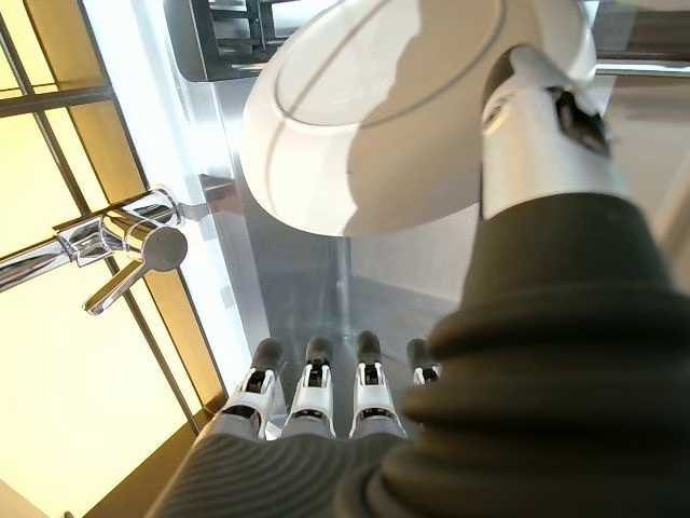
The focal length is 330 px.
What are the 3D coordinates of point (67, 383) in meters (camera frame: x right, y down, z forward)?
(-0.320, 0.145, 0.392)

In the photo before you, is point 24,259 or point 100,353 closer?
point 24,259

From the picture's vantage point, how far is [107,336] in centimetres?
41.6

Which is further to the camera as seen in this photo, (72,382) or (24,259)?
(72,382)

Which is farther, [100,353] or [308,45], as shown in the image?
[100,353]

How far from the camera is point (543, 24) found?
0.143 m

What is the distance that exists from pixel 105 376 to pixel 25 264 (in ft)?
0.795

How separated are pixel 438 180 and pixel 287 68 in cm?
11.6

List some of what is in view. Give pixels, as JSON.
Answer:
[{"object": "round white ceramic plate", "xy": [367, 141]}]

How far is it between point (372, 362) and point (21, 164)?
365 mm

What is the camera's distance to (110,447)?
0.463 meters

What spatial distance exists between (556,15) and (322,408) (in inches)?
7.40

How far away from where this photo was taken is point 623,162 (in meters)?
0.314

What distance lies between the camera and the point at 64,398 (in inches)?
15.55

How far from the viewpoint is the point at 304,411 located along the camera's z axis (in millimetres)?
96

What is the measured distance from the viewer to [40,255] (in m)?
0.254

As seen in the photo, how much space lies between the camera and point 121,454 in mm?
480

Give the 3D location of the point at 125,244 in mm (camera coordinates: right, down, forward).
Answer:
(-180, -15, 282)
